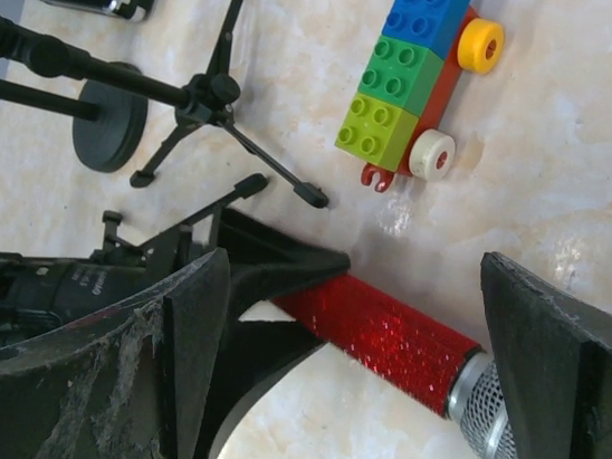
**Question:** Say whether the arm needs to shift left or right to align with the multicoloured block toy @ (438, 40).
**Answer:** right

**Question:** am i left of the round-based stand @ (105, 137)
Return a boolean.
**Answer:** false

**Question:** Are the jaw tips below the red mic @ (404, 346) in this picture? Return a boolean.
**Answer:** false

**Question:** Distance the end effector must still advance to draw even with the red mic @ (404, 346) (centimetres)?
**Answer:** approximately 1.3 cm

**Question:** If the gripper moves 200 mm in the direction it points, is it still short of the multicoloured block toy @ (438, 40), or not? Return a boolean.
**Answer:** false

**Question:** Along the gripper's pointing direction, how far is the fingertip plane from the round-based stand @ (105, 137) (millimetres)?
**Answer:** approximately 252 mm

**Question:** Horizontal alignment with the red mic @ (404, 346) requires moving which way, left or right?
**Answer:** right

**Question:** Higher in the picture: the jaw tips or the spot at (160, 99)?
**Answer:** the spot at (160, 99)

